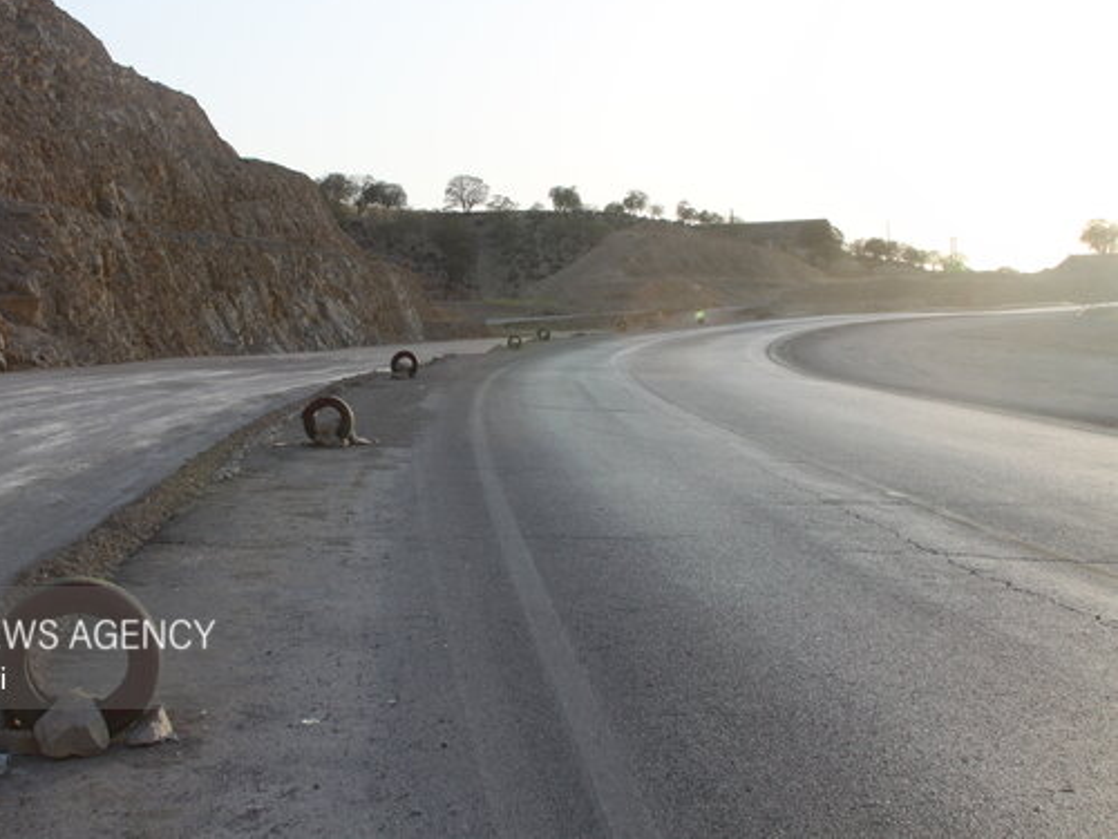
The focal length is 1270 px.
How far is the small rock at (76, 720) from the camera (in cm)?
495.7
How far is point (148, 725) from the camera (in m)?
5.07
